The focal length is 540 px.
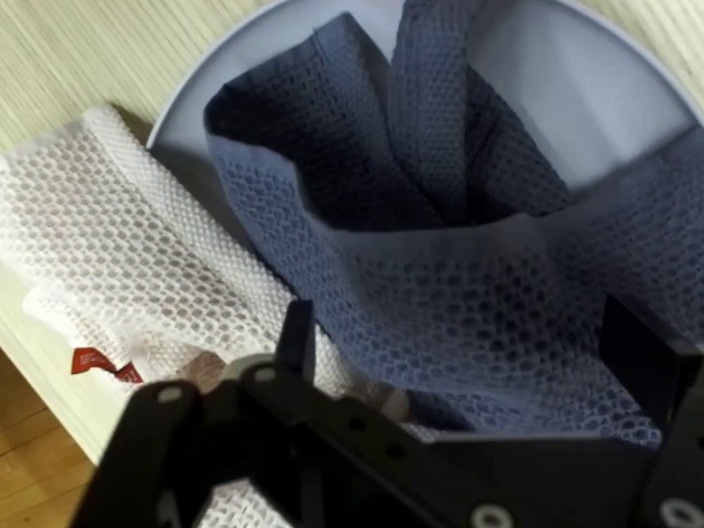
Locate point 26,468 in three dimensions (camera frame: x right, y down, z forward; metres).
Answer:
(-0.919, 0.577, 1.533)

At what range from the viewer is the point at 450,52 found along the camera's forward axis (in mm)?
172

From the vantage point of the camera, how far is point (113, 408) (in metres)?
0.32

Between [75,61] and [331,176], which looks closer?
[331,176]

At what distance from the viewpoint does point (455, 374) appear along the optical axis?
158 millimetres

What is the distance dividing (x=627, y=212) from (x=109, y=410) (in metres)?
0.30

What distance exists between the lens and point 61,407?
0.34 metres

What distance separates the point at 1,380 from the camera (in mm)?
1448

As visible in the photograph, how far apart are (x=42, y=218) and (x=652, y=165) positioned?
24.5 cm

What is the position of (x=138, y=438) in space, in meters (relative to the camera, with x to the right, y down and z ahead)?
(-0.037, 0.030, 0.094)

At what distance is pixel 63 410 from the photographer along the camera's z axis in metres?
0.34

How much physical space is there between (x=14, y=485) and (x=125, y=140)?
5.702 feet

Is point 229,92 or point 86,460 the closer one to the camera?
point 229,92

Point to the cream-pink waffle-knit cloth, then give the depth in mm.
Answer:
(133, 235), 228 mm

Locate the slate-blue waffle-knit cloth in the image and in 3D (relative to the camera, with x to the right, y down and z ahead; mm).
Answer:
(456,294), at (29, 8, 148)

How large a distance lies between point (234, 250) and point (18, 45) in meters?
0.16

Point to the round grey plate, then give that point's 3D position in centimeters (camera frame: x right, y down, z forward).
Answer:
(574, 94), at (8.2, -6.3, 19.6)

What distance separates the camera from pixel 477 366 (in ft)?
0.51

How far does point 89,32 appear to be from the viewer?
9.95 inches

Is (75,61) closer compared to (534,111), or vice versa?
(534,111)
